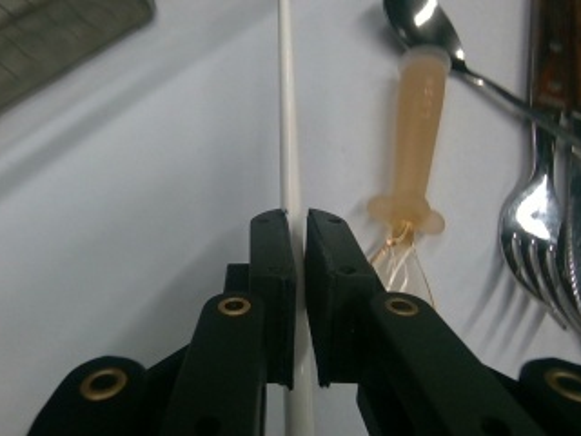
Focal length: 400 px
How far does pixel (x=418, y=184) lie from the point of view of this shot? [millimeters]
144

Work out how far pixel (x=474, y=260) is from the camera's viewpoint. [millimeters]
147

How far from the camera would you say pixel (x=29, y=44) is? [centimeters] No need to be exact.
14

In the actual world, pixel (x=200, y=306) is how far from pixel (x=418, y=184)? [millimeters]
86

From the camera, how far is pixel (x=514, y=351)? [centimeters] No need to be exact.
13

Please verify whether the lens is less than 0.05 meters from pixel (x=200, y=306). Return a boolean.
False

